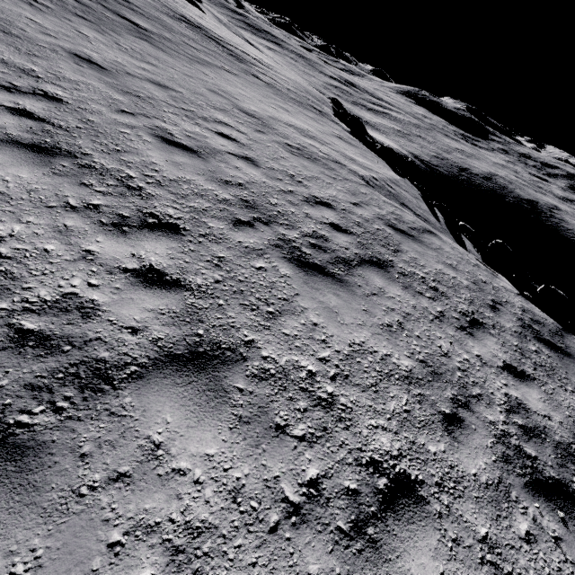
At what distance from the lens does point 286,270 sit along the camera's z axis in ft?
14.4

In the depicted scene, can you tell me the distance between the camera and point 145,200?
4.29 meters

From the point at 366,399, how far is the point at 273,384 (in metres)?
1.11

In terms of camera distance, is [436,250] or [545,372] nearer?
[545,372]

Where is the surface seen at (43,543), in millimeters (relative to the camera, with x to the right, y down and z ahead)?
(-1393, 1459, 1642)

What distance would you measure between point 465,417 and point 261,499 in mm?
2870

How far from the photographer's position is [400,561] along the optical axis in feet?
7.41

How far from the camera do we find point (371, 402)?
3.24 m

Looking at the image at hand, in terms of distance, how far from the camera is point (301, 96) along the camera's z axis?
1873 centimetres

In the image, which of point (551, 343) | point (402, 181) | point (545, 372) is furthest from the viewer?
point (402, 181)

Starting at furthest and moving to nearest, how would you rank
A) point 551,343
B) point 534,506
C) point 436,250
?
1. point 436,250
2. point 551,343
3. point 534,506

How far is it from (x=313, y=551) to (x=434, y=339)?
3.52 meters

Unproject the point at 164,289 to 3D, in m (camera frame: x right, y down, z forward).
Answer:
(-1.39, 0.03, 3.25)

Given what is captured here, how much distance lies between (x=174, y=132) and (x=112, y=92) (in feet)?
6.23

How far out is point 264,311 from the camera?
3.61 meters

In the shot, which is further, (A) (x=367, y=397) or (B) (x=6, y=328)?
(A) (x=367, y=397)

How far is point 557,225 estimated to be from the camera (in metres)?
71.1

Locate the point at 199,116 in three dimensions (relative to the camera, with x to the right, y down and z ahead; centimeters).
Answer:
(-245, -474, 796)

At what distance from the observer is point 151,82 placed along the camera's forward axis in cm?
834

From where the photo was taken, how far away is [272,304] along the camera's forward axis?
148 inches

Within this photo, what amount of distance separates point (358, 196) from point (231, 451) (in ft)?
25.1

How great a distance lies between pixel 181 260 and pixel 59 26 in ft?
33.5

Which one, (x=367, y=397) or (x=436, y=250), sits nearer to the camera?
(x=367, y=397)
